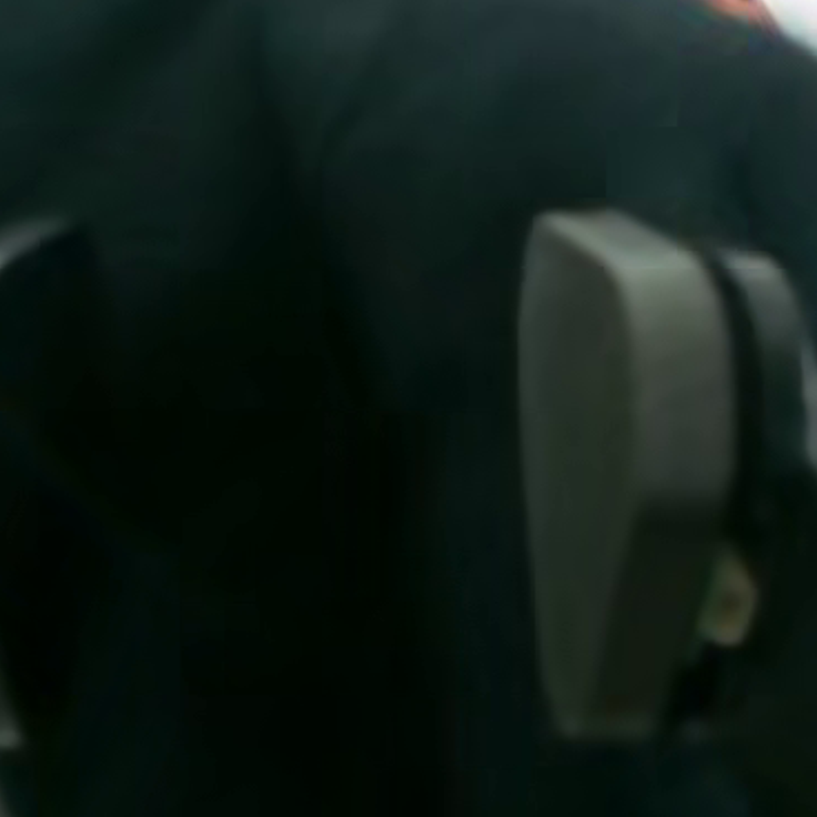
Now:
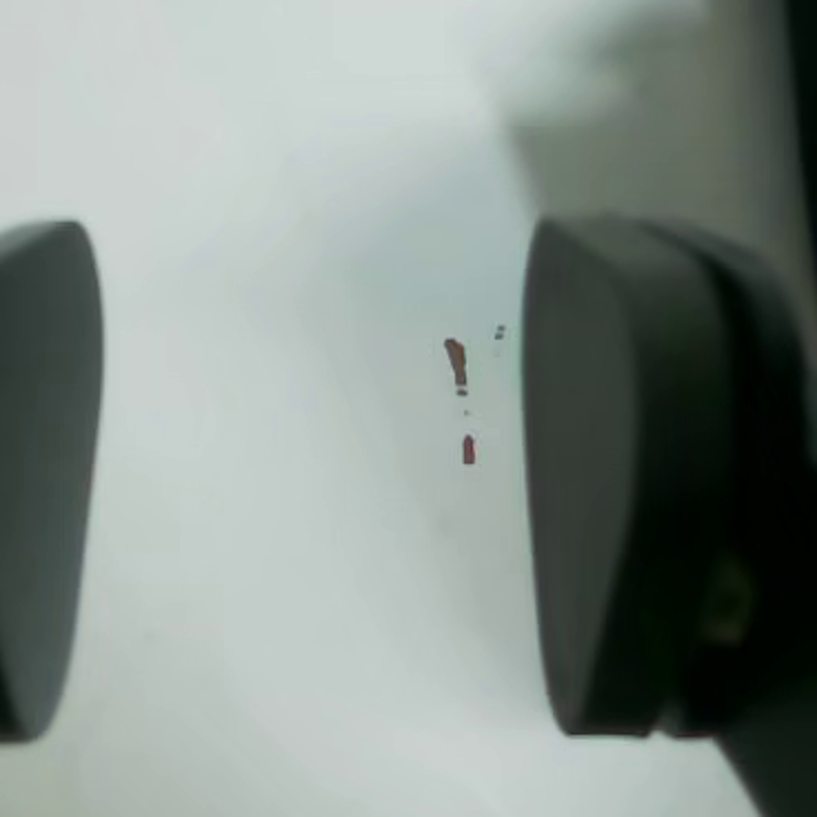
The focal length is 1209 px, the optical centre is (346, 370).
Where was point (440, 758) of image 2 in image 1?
out of view
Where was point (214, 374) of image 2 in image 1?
out of view
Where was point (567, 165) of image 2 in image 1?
out of view
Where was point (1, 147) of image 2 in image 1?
out of view
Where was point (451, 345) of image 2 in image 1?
out of view
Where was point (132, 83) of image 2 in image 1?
out of view
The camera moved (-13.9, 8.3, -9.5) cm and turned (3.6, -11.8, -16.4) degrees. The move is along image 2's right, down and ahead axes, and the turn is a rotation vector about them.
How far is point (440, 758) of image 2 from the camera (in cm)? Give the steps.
Same point in image 1: out of view, so can't triangulate
Estimated depth ≈ 21.6 cm
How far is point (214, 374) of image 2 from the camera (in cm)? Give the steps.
Same point in image 1: out of view, so can't triangulate
Estimated depth ≈ 21.7 cm
